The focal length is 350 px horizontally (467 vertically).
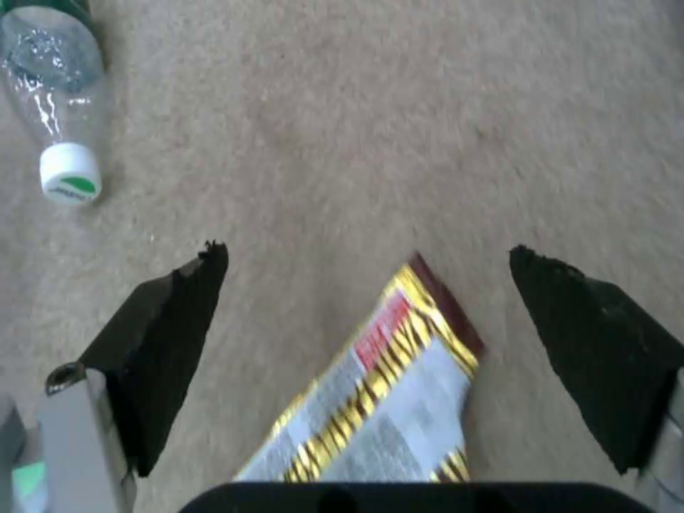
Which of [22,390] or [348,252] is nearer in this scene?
[348,252]

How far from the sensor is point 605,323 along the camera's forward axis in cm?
8.1

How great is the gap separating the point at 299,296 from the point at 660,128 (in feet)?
0.616

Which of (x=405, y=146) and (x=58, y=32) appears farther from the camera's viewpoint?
(x=58, y=32)

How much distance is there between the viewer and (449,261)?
0.176m

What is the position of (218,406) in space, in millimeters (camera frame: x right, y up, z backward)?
(-68, -61, -190)

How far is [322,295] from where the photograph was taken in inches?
7.42

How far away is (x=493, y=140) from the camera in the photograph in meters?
0.183

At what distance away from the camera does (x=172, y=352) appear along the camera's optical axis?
0.087m

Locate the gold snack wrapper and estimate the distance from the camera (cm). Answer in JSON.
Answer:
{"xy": [385, 398], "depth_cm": 16.2}

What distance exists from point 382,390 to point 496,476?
2.25 inches

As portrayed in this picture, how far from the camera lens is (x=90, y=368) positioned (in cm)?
7.0

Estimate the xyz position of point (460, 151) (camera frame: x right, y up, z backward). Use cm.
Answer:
(6.3, 4.3, -18.6)

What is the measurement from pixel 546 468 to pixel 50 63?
348 mm

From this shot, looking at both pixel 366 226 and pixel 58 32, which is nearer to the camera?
pixel 366 226

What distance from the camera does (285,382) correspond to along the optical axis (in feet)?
0.601

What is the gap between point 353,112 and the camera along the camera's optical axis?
0.680ft

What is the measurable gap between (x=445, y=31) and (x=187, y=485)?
0.241 meters
